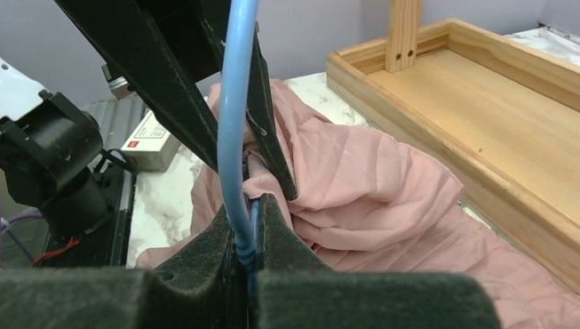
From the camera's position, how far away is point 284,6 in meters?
0.607

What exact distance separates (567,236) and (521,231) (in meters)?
0.041

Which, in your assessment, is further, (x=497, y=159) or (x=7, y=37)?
(x=7, y=37)

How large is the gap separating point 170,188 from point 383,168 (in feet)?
1.010

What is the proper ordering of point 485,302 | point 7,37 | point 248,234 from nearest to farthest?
1. point 485,302
2. point 248,234
3. point 7,37

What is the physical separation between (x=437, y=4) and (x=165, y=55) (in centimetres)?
65.8

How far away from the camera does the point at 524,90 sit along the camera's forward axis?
53.6cm

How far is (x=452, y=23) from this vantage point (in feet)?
2.054

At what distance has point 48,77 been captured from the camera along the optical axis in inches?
23.46

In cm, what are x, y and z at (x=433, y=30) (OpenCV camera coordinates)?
(22.8, -21.4, 62.1)

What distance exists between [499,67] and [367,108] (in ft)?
0.720

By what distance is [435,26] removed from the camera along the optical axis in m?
0.619

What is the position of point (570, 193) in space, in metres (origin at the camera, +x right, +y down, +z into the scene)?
(0.277, 0.028, 0.394)

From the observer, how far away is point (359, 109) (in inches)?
21.22

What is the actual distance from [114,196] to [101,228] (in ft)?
0.153

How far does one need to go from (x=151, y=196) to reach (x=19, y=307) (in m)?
0.449

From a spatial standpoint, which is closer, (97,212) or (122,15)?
(122,15)

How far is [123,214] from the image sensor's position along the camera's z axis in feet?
1.399

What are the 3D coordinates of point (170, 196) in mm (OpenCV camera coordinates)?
(-142, 37, 453)

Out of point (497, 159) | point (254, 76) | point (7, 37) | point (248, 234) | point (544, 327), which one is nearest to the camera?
point (248, 234)

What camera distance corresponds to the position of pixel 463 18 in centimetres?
69.7

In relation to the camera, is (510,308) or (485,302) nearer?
(485,302)

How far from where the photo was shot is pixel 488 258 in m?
0.337
